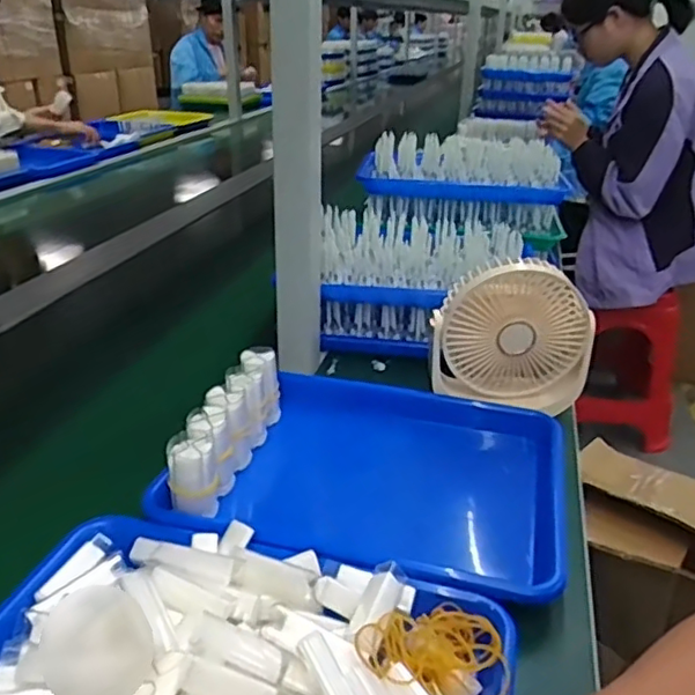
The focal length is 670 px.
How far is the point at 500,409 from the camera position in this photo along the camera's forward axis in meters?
0.66

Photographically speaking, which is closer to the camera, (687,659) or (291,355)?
(687,659)

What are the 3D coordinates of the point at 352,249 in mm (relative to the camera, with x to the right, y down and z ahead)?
(6, -126, 858)

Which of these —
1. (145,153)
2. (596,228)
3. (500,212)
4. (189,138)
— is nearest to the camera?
(500,212)

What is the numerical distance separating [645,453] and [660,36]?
3.570 feet

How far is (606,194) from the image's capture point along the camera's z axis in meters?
1.54

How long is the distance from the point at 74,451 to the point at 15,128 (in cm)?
134.4

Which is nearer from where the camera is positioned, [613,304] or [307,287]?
[307,287]

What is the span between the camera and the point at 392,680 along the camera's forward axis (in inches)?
15.71

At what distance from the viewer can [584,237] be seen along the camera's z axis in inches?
64.54

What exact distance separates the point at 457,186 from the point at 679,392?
4.728 ft

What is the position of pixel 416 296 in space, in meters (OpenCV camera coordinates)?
(0.081, -0.059, 0.779)

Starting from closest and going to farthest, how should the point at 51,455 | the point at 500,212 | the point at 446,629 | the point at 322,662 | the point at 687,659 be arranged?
the point at 687,659 < the point at 322,662 < the point at 446,629 < the point at 51,455 < the point at 500,212

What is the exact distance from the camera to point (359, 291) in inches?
31.35

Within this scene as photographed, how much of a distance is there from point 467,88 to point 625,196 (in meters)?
0.87

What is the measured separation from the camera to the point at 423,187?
99.8 centimetres

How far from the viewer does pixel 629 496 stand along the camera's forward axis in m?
0.88

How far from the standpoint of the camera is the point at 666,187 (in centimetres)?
148.7

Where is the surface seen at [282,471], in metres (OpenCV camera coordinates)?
(-0.067, 0.128, 0.701)

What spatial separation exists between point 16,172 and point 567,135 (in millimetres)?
1297

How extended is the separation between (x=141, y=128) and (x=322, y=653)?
189.8 centimetres

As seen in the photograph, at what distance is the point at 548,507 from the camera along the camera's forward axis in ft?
1.79

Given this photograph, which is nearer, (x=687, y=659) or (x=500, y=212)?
(x=687, y=659)
